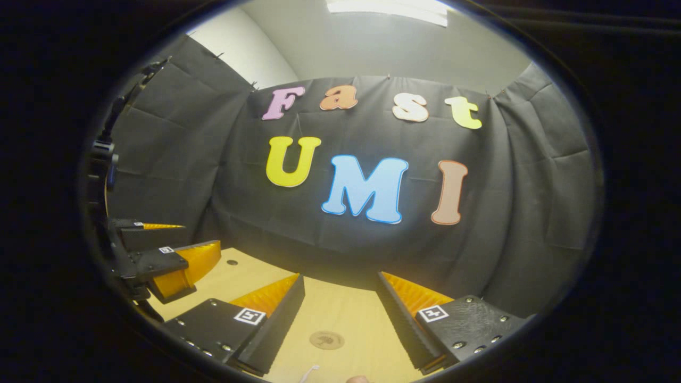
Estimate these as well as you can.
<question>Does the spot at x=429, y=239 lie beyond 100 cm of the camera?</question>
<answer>no</answer>
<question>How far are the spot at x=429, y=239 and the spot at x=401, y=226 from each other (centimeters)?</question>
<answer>13.8 cm</answer>
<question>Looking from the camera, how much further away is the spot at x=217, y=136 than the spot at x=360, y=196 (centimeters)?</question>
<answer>18.3 cm</answer>
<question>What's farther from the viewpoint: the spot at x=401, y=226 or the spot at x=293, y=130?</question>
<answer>the spot at x=293, y=130</answer>
